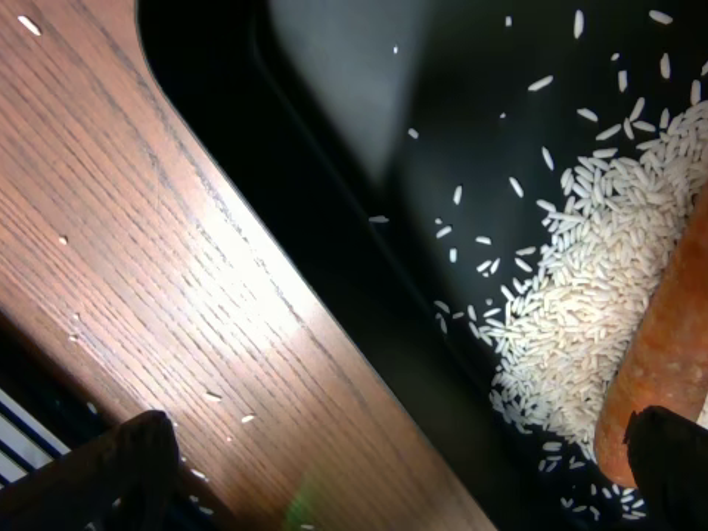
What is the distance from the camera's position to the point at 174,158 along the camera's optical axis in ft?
0.554

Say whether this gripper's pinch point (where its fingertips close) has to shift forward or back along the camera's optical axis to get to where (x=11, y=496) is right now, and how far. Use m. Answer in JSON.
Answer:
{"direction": "back", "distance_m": 0.029}

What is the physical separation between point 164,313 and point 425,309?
105 millimetres

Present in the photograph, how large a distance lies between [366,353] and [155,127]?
10.3 cm

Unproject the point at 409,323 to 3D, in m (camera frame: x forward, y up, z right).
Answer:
(0.163, -0.020, 0.019)

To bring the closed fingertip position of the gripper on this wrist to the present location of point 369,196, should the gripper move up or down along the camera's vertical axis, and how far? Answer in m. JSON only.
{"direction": "up", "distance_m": 0.056}

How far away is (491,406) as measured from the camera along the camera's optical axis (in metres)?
0.183

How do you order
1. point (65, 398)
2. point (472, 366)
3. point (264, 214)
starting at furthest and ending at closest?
point (65, 398)
point (472, 366)
point (264, 214)

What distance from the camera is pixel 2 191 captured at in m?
0.189

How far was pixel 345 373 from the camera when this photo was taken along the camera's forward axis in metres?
0.195

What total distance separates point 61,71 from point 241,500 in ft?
0.654

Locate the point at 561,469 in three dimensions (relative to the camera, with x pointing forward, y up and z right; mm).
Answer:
(190, -85, 86)

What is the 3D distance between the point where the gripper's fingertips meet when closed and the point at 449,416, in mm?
74

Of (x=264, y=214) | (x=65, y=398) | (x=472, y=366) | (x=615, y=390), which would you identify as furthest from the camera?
(x=65, y=398)

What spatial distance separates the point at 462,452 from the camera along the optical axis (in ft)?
0.525

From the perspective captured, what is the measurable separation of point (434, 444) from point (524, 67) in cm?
11.5

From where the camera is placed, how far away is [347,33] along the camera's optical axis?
0.451 ft

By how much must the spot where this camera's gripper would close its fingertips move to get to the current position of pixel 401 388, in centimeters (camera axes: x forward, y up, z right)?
(5.0, -0.3, 0.7)

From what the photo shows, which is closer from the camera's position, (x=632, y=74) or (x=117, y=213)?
(x=632, y=74)

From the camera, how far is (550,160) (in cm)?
14.0

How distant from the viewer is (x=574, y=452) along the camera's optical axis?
0.184 m

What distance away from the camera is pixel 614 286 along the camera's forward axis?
0.150 m

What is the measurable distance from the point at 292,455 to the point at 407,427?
5.7 centimetres

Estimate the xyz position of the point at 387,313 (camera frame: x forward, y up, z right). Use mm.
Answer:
(154, -15, 11)

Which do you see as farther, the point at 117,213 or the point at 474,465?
the point at 117,213

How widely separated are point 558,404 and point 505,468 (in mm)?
32

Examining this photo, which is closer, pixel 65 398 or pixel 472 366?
pixel 472 366
